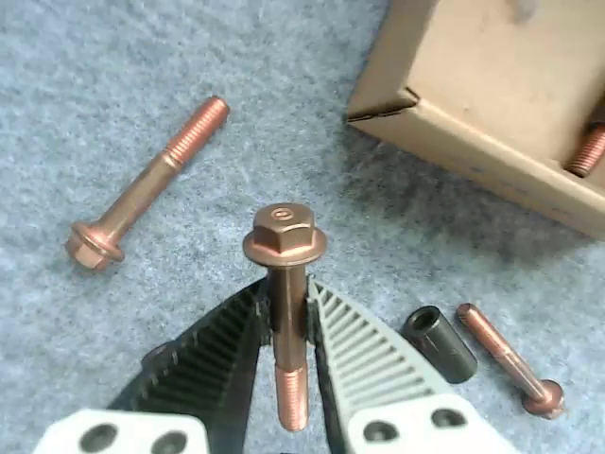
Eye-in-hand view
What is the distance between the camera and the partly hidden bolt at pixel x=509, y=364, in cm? The camera is 20.2 cm from the partly hidden bolt at pixel x=509, y=364.
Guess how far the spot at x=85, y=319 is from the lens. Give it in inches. I'd say 6.3 in.
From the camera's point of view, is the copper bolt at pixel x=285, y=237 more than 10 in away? no
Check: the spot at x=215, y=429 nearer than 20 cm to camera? yes
